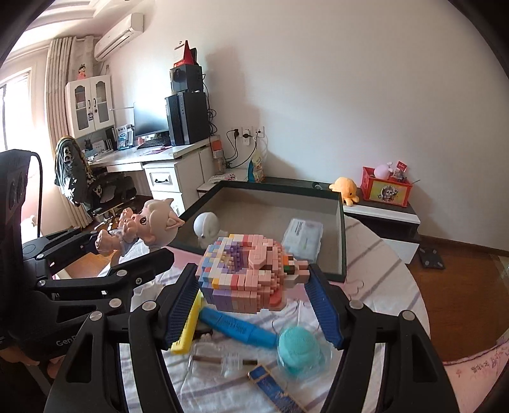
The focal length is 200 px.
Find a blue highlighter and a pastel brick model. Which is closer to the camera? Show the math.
Blue highlighter: at (241, 330), depth ~ 20.1 cm
Pastel brick model: at (242, 273), depth ~ 10.2 cm
Compare the depths: 10.2 < 20.1
Closer: pastel brick model
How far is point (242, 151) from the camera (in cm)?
144.7
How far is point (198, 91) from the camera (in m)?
1.18
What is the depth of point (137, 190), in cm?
221.4
